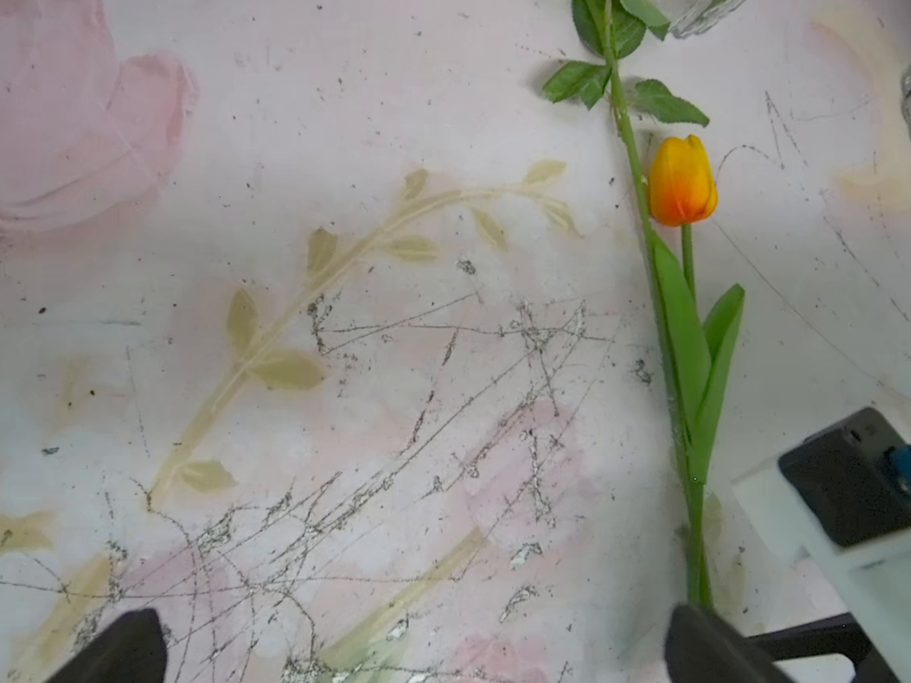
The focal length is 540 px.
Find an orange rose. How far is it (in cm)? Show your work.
Position in the image: (683, 192)
Endpoints: (676, 138), (686, 223)
Size in pixels = sqrt((686 - 676)**2 + (223 - 138)**2) = 86 px
Actual size ~ 4.3 cm
Distance = focal length * actual size / size in pixels = 540 * 4.3 / 86 = 27.0 cm
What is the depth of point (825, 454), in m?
0.171
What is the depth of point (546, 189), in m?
0.284
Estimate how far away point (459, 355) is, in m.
0.254
